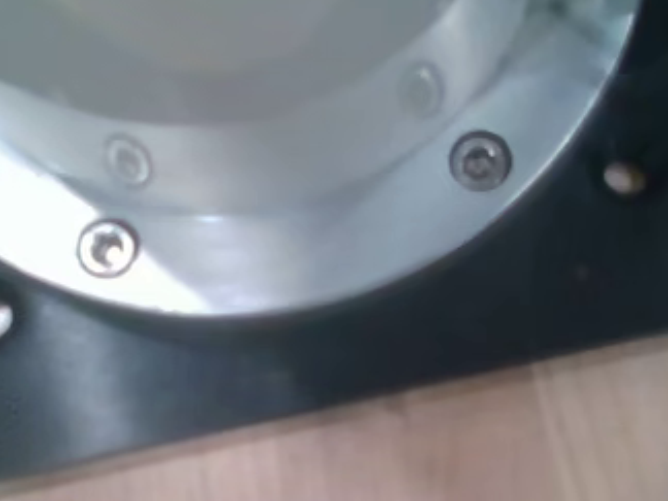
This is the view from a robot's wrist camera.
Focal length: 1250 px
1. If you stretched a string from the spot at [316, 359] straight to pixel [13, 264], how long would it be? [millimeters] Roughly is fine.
45 millimeters.
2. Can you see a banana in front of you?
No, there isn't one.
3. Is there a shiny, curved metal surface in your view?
Yes, there is a shiny, curved metal surface in view.
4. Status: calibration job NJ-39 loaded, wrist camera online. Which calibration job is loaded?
NJ-39
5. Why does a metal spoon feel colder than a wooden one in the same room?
Metal conducts heat away from your hand faster than wood does.
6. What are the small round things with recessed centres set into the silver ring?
Socket-head screws
